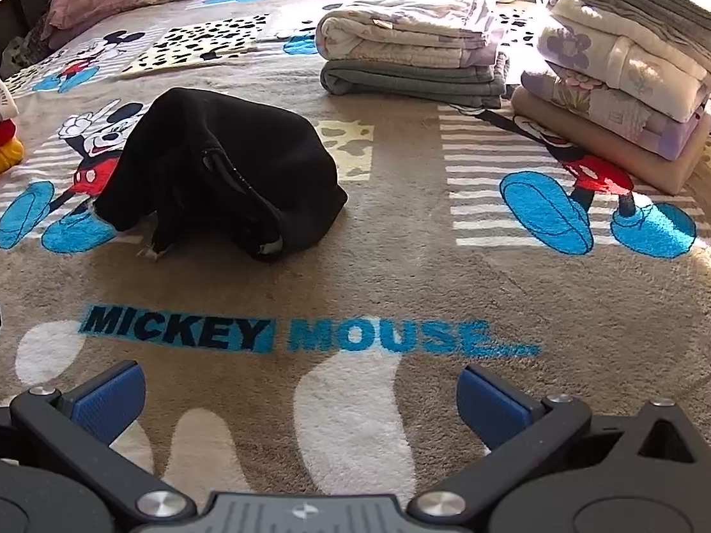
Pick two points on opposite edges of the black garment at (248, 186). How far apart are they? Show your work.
True span: about 19.9 cm
Edges: (121, 155), (340, 209)
Span in the image = sqrt((340 - 121)^2 + (209 - 155)^2) = 226 px
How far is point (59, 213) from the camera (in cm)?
49.3
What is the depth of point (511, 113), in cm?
53.4
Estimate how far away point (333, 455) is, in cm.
27.3
